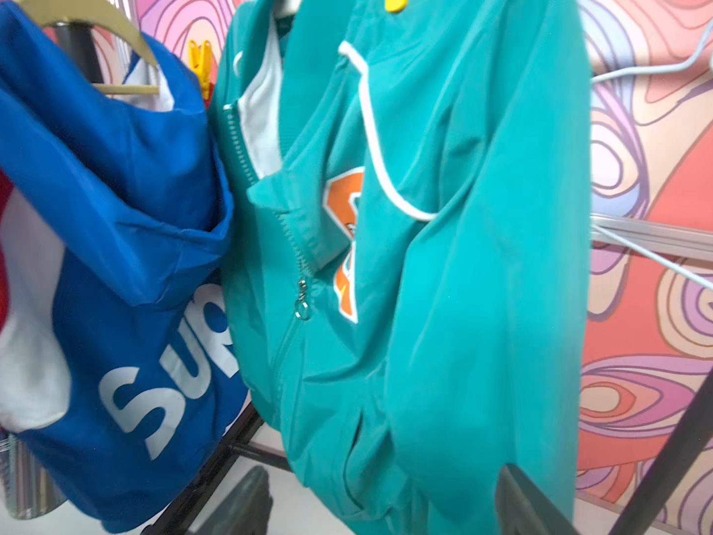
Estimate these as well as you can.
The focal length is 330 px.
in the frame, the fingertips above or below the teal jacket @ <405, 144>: Below
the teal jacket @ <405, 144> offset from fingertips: Right: 0.010 m, up: 0.077 m and forward: 0.115 m
